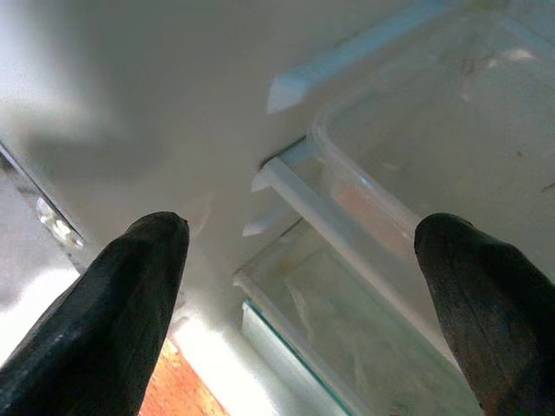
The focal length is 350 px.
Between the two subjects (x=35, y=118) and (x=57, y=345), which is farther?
(x=35, y=118)

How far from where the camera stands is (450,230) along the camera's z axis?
83 millimetres

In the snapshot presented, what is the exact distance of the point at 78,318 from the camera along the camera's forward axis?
0.186ft

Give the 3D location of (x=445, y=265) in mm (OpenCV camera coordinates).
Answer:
(40, 15, 83)

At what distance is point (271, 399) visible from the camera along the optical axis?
48.6cm

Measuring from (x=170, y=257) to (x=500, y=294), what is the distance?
6.7cm

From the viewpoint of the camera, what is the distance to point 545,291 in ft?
0.203

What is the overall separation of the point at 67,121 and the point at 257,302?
11.05 inches

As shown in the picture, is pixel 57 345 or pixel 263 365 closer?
pixel 57 345

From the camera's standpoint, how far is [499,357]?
6.5 cm

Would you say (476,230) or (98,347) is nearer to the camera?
(98,347)

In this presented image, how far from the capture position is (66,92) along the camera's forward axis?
8.4 centimetres

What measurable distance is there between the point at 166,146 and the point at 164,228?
46mm

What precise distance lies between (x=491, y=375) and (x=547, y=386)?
0.51 inches

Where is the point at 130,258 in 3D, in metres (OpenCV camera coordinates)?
(-0.029, 0.011, 0.069)

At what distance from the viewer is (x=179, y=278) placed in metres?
0.088

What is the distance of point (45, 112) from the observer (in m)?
0.085
